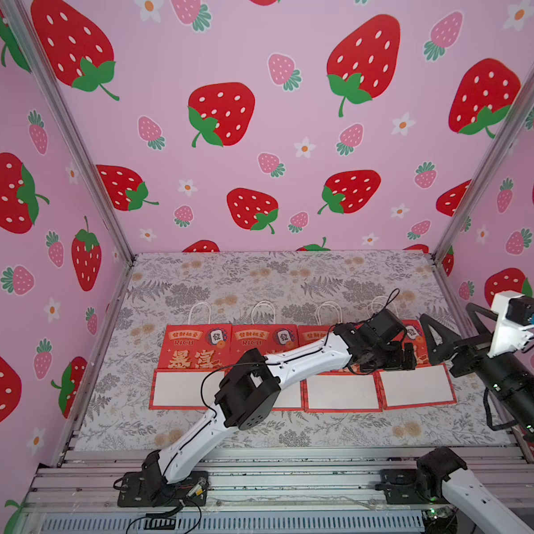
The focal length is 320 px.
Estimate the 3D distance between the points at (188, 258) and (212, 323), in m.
0.32
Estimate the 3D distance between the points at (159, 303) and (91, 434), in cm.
42.7
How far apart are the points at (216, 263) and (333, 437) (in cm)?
71.1
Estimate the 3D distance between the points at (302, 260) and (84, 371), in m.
0.81
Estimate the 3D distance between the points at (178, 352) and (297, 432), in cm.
41.5
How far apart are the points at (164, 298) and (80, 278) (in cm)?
25.9
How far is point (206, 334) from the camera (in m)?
1.02
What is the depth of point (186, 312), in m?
1.08
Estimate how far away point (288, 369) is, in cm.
57.5
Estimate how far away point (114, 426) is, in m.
0.85
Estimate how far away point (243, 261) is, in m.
1.22
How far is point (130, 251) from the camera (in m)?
1.24
